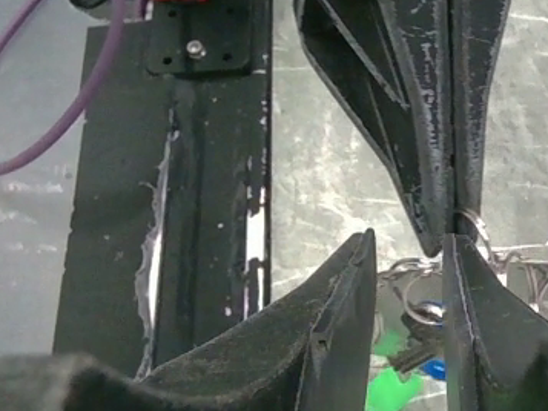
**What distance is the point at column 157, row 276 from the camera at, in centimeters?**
The depth is 42.2 cm.

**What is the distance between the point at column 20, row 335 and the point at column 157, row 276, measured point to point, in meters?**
The distance is about 0.080 m.

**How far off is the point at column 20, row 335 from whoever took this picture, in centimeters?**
42.6 cm or so.

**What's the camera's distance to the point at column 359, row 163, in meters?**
Maybe 0.430 m.

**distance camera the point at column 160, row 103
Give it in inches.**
The depth is 18.5 in.

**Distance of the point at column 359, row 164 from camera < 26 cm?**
No.

